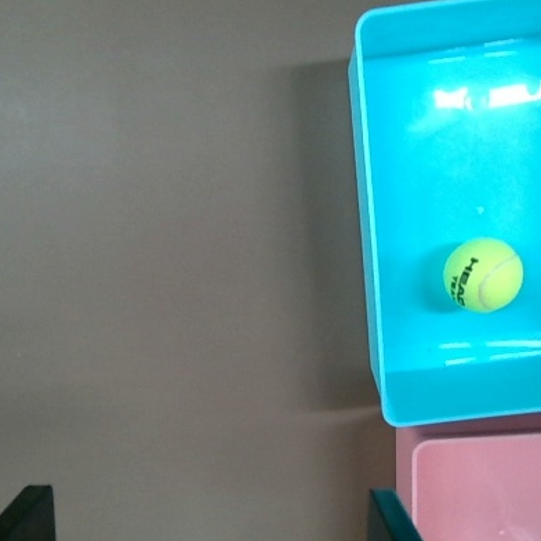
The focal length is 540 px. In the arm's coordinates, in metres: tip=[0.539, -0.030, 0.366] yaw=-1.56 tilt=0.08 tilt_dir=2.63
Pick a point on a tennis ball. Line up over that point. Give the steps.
Tennis ball: pixel (485, 269)
Where the gripper would land: (251, 298)
Offset right in the picture ≈ 0.200 m
Offset up in the picture ≈ 0.034 m
Picture right, in the arm's axes = (cos(yaw), sin(yaw)) = (cos(-1.56), sin(-1.56)) = (0.011, -1.000)
Picture up, in the arm's axes = (-sin(yaw), cos(yaw)) = (1.000, 0.011)
Move = offset right × picture right + offset up × picture up = 0.200 × (0.011, -1.000) + 0.034 × (1.000, 0.011) = (0.036, -0.200) m
New position = tip + move = (0.539, -0.030) + (0.036, -0.200) = (0.575, -0.230) m
Distance to move = √(0.036² + (-0.200)²) = 0.203 m
Lined up before moving (within 0.02 m)? 0.203 ≥ 0.02, so no
